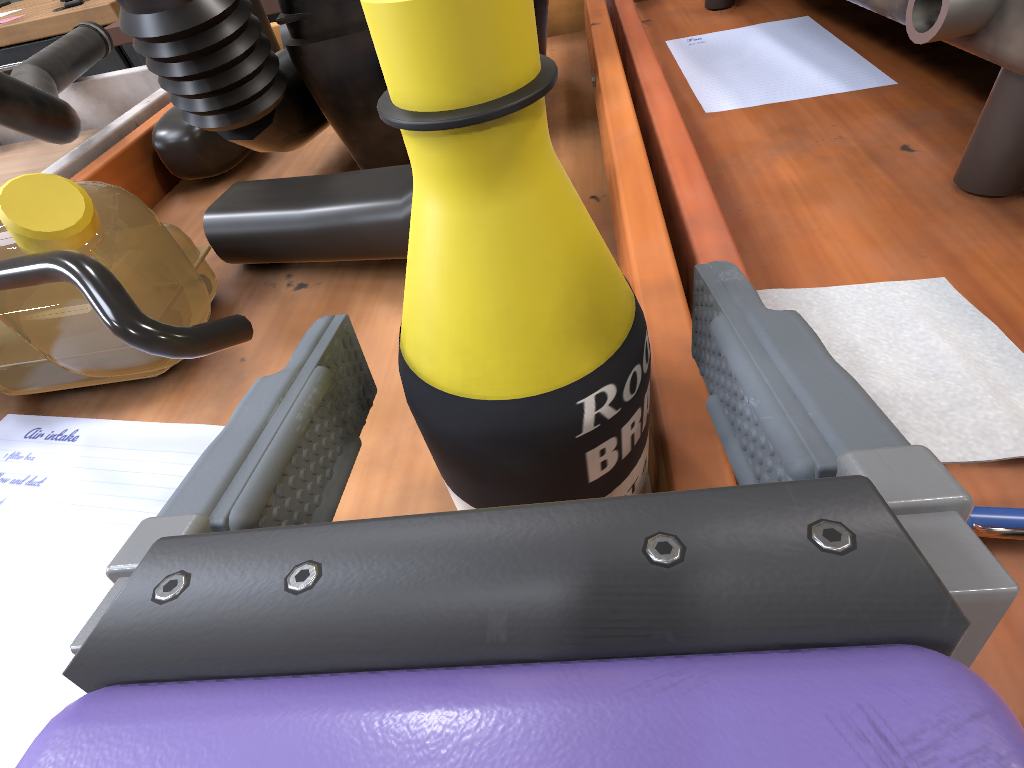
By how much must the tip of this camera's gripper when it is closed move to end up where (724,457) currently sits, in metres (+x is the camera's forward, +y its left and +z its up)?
(0.009, -0.062, -0.037)

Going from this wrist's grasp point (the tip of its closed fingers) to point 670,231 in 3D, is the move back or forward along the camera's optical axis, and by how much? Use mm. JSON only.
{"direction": "forward", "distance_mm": 155}

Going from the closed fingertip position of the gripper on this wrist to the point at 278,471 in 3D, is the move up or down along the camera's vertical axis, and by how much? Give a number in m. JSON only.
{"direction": "down", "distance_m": 0.032}

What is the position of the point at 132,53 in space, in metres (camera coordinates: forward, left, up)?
(1.381, 0.986, 0.859)

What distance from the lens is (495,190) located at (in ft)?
0.322

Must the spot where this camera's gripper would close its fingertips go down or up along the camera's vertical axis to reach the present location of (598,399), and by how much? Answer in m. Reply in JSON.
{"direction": "down", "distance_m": 0.018}

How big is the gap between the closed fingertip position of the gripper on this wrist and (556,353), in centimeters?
4.1

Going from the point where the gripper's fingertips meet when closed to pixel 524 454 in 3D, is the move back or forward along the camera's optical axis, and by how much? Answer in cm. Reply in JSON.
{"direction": "back", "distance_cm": 2.9}

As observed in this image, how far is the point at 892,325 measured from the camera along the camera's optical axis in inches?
9.92

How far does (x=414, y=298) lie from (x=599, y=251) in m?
0.042

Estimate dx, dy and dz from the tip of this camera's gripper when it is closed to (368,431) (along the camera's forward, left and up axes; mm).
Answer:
(111, 74, -38)

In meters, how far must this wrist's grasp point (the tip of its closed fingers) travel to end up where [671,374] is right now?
0.064

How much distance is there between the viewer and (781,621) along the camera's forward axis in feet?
0.168

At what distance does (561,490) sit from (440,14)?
0.103m

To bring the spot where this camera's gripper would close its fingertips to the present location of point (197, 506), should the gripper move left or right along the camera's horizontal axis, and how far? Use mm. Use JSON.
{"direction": "left", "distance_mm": 58}

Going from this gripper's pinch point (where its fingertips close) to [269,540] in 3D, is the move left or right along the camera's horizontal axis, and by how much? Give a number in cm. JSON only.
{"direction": "left", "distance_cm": 3.5}

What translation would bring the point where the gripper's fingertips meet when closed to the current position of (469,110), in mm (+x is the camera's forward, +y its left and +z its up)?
(-66, 10, 30)

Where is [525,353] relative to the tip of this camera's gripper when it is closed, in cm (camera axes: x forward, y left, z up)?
(-4.1, 0.0, -0.8)

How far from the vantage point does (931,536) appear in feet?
0.218

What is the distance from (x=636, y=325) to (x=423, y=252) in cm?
5.3
